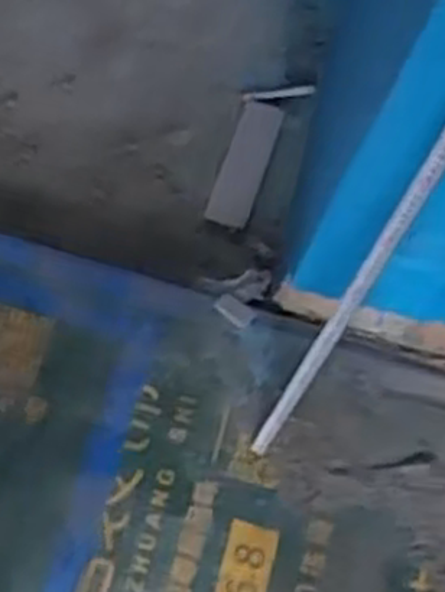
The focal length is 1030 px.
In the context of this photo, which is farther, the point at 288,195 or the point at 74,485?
the point at 288,195

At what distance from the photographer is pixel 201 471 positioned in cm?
148.9

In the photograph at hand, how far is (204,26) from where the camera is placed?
1.939m

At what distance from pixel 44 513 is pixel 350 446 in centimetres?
45.7

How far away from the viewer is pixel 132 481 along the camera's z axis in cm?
146.4

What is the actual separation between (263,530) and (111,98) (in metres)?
0.809

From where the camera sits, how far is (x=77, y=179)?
1.722 m

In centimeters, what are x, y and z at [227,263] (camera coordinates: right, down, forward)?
(0.7, -5.6, 177.5)

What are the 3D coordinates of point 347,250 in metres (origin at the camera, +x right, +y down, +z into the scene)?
(0.158, -0.059, 1.347)

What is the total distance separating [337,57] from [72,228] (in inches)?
23.31

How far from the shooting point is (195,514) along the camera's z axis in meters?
1.458

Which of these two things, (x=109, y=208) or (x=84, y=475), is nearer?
(x=84, y=475)

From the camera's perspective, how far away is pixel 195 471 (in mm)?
1487

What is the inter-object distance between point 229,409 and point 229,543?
193mm

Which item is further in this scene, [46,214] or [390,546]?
[46,214]

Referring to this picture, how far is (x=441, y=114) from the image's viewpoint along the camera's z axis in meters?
1.106

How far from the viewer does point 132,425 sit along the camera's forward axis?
1.498 m

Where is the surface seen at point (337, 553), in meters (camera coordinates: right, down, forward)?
(0.157, 0.360, 1.475)

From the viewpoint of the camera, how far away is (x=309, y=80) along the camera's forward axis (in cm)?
190.6

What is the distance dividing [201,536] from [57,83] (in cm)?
83.8

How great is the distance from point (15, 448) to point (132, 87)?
2.394 ft
